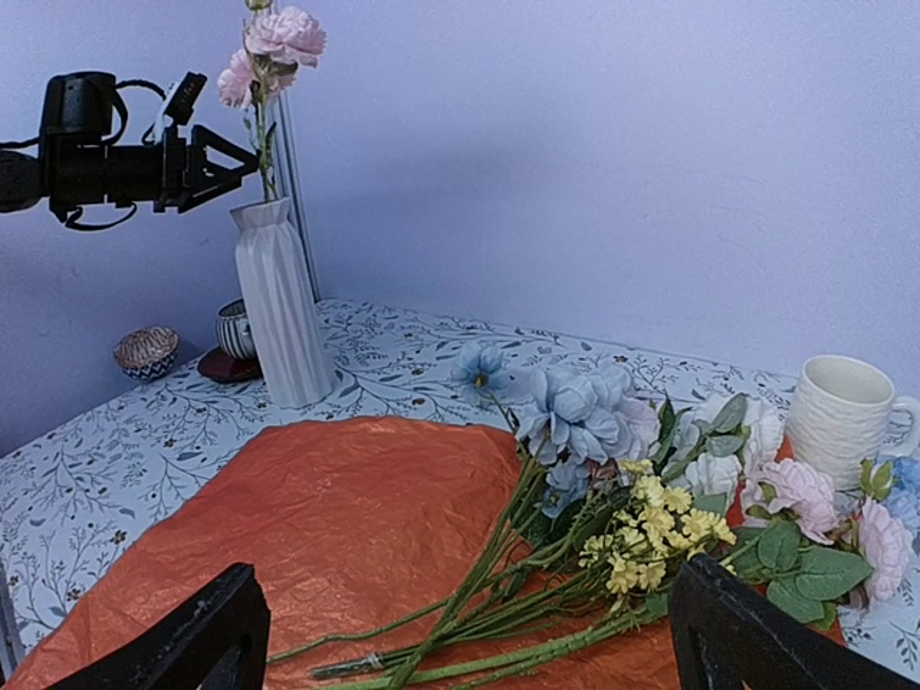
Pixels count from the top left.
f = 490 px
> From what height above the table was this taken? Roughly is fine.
Approx. 11 inches.
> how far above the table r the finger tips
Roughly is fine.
Approx. 7 inches.
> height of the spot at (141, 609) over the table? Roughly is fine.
Approx. 0 inches.
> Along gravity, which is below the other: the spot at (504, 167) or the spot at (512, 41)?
The spot at (504, 167).
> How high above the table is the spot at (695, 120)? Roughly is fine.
Approx. 11 inches.
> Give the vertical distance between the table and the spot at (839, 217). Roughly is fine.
Approx. 8 inches.
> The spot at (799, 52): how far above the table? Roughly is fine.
Approx. 14 inches.
